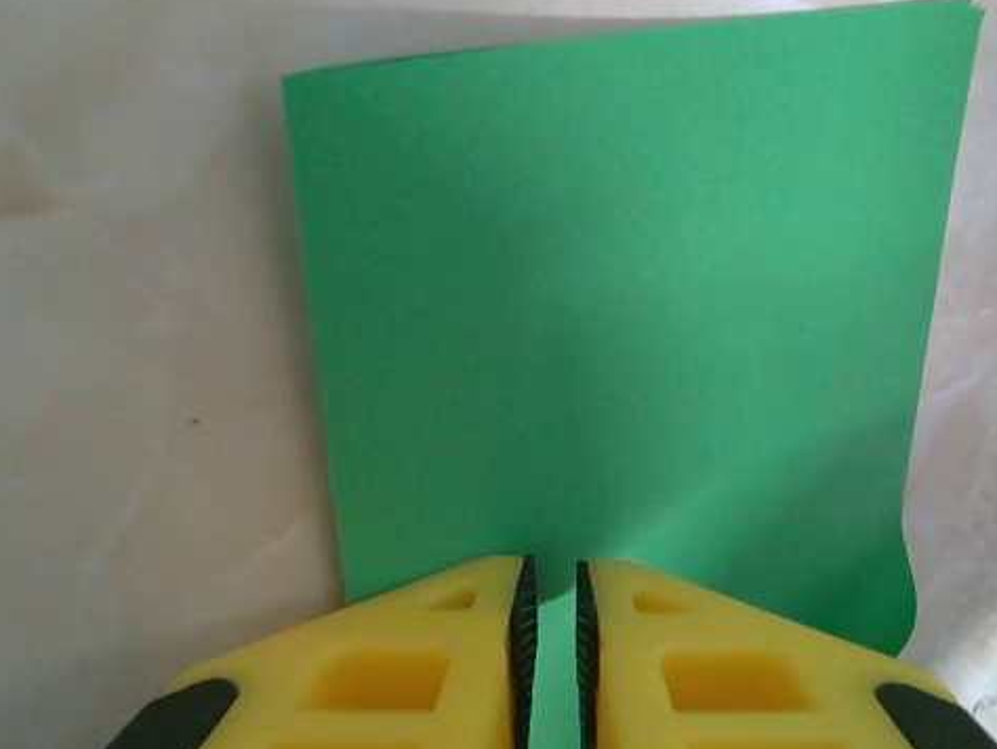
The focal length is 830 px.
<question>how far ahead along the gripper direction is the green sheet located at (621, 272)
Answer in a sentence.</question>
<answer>The approach depth from the fingertips to the green sheet located at (621, 272) is about 1.0 centimetres.</answer>
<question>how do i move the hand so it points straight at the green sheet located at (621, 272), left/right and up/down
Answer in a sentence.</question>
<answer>Centering the claw on the green sheet located at (621, 272) means moving it 0.7 centimetres to the right and 3.6 centimetres up.</answer>
